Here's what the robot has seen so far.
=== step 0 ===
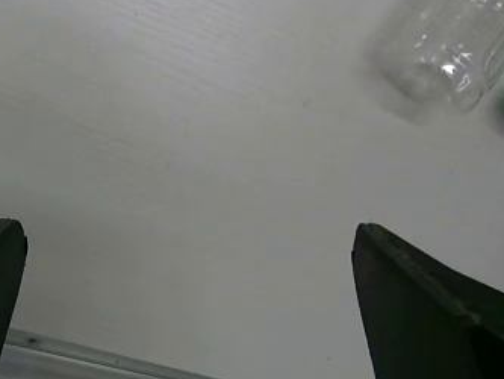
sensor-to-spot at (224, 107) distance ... 15 inches
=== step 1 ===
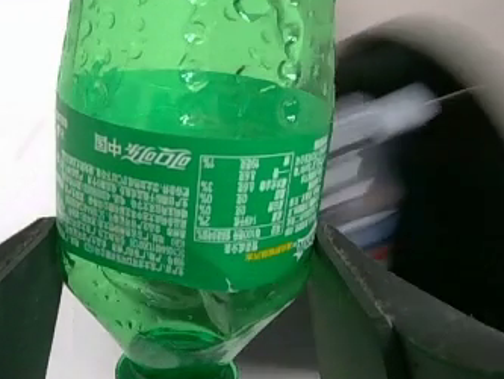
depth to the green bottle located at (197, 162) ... 4 inches
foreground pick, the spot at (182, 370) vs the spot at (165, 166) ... The spot at (165, 166)
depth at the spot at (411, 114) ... 18 inches
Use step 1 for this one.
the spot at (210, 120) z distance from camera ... 4 inches
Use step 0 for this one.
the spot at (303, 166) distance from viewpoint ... 16 inches
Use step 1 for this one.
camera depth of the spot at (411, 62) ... 16 inches
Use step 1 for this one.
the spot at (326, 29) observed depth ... 5 inches
